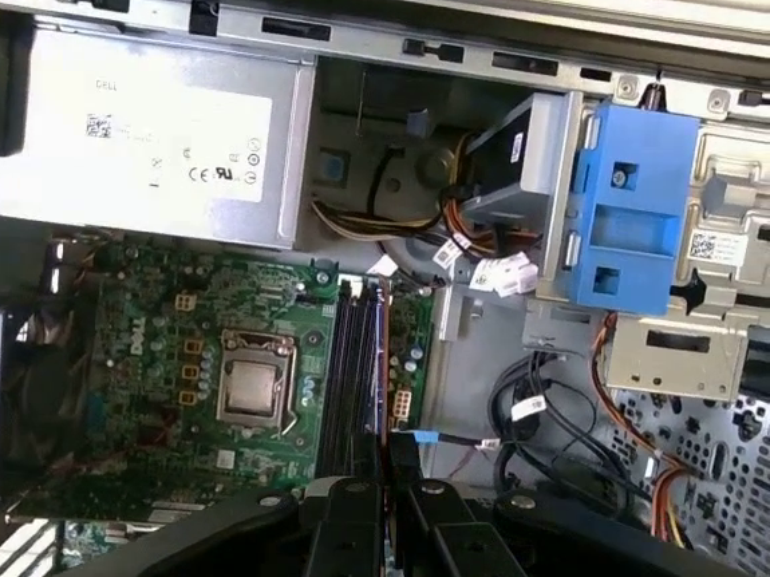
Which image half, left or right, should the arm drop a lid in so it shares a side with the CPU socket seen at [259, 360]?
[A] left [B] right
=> A
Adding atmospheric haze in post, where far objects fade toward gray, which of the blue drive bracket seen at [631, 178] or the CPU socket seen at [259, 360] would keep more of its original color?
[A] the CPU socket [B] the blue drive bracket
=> B
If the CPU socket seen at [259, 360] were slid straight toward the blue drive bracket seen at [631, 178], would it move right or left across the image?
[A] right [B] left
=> A
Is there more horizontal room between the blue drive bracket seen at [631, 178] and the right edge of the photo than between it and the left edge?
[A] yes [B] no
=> B
